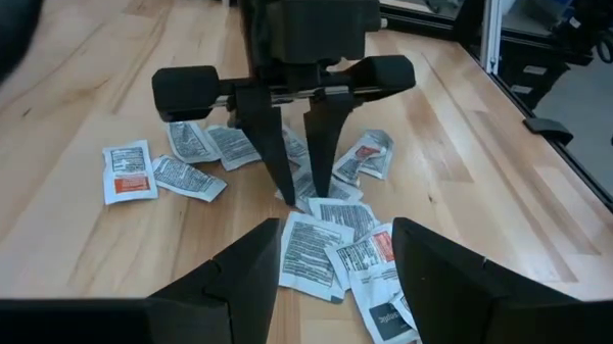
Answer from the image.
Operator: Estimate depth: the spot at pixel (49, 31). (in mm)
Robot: 366 millimeters
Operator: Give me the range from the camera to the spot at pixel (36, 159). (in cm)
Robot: 23.9 centimeters
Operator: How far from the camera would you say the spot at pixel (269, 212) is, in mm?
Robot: 244 millimeters
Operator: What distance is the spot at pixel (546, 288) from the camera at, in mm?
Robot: 62 millimeters
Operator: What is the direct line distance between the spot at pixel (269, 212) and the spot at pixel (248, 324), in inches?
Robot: 6.9 inches
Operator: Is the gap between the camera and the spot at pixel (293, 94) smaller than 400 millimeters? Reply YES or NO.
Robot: YES
